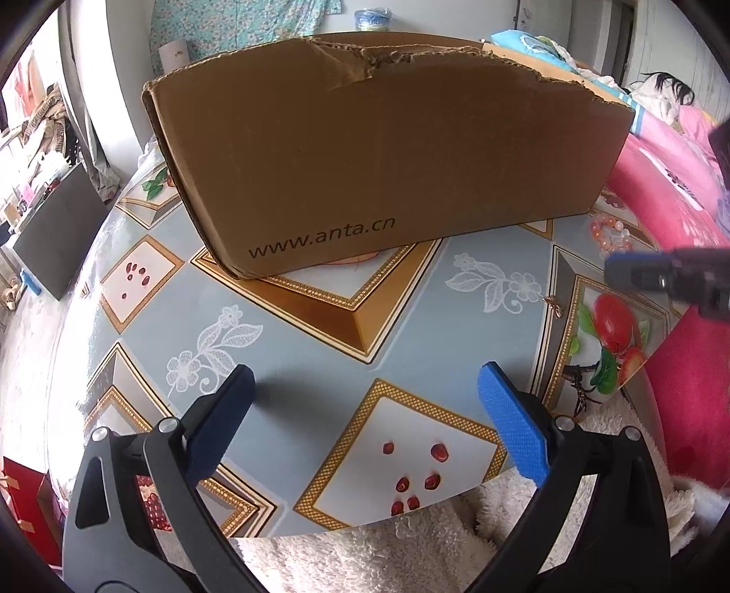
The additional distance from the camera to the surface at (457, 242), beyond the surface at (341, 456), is 3 in.
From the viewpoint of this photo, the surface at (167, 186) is 8 in away.
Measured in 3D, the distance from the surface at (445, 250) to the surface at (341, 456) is 5 in.
